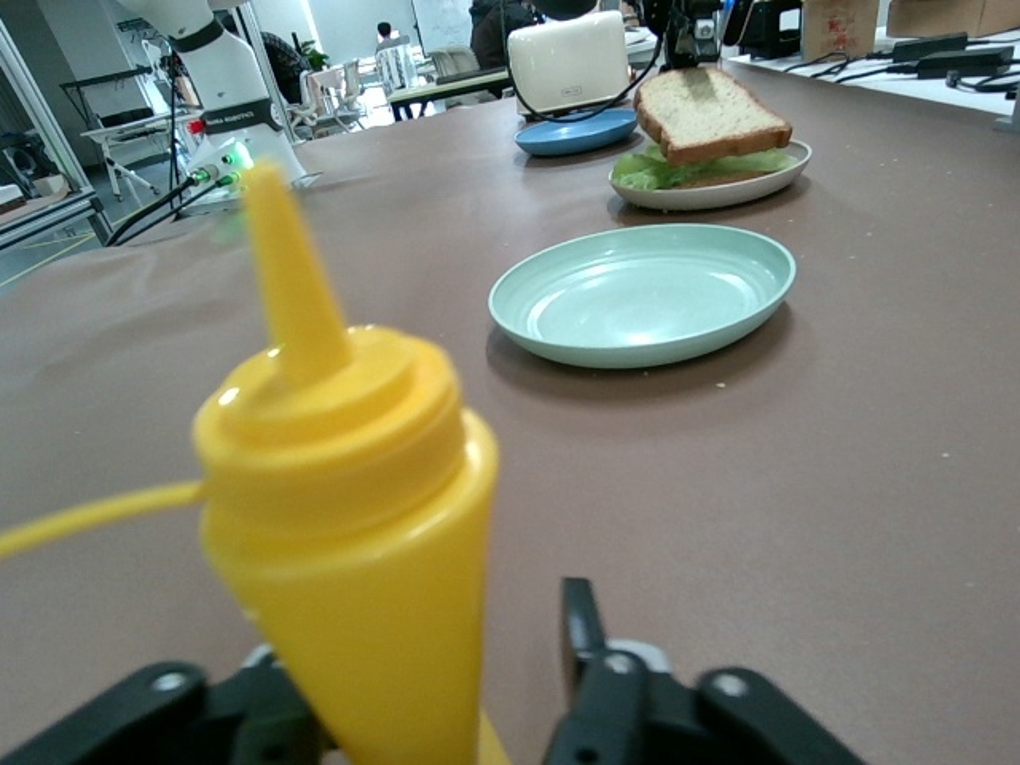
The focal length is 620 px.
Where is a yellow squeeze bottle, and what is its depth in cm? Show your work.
Location: (348, 461)
Endpoints: (200, 459), (495, 479)
Size in pixels = sqrt((495 - 200)**2 + (479 - 459)**2) = 296 px
Real size ~ 3.7 cm
Distance from the camera = focal length * real size / size in pixels = 620 * 3.7 / 296 = 7.8 cm
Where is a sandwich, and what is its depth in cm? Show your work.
Location: (717, 136)
Endpoints: (644, 129), (789, 124)
Size in pixels = sqrt((789 - 644)**2 + (129 - 124)**2) = 145 px
Real size ~ 13.3 cm
Distance from the camera = focal length * real size / size in pixels = 620 * 13.3 / 145 = 56.9 cm
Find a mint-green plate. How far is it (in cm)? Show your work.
Location: (646, 295)
Endpoints: (493, 315), (792, 278)
Size in pixels = sqrt((792 - 493)**2 + (315 - 278)**2) = 301 px
Real size ~ 18.8 cm
Distance from the camera = focal length * real size / size in pixels = 620 * 18.8 / 301 = 38.7 cm
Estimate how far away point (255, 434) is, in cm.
7.1
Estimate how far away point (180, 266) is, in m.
0.772
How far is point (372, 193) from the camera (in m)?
0.927
